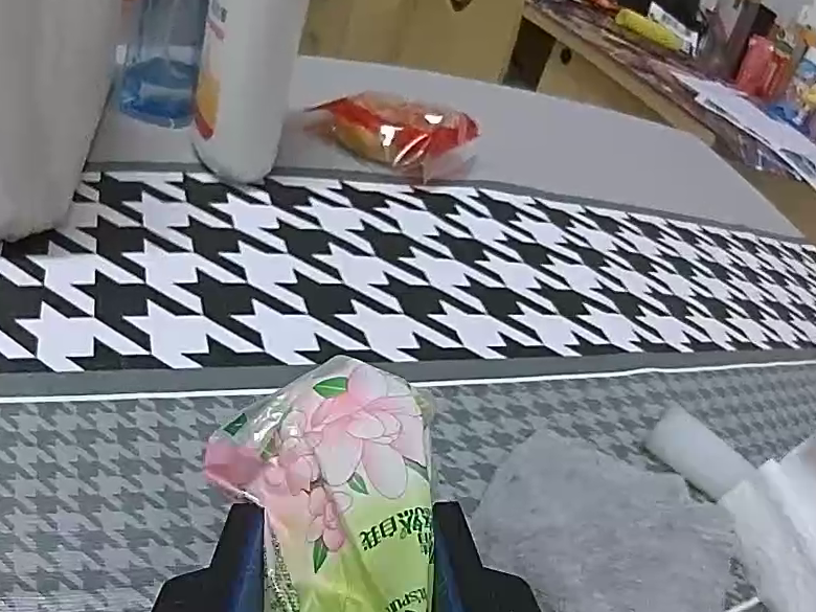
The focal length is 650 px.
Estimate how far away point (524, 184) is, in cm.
33.8
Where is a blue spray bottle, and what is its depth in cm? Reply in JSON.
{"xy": [166, 39], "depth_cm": 27.0}
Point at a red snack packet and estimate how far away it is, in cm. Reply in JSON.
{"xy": [416, 138], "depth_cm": 29.7}
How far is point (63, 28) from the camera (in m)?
0.163
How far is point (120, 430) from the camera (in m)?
0.170
